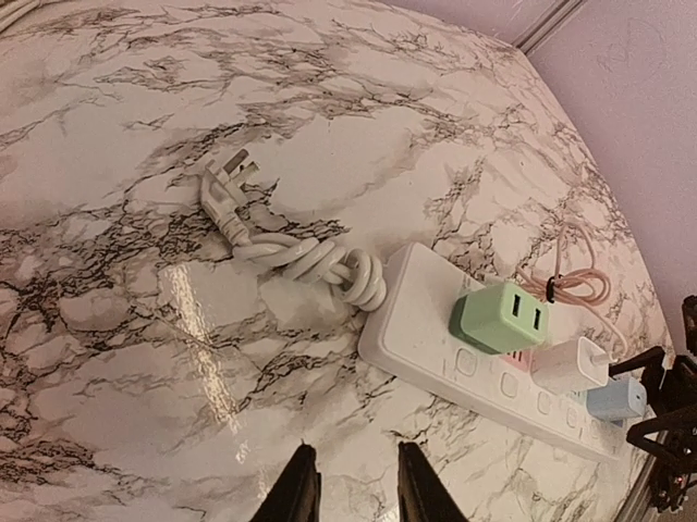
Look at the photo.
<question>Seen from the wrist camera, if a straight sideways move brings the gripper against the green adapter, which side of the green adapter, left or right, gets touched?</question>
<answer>Left.</answer>
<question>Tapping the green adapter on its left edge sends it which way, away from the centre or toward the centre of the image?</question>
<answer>Away from the centre.</answer>
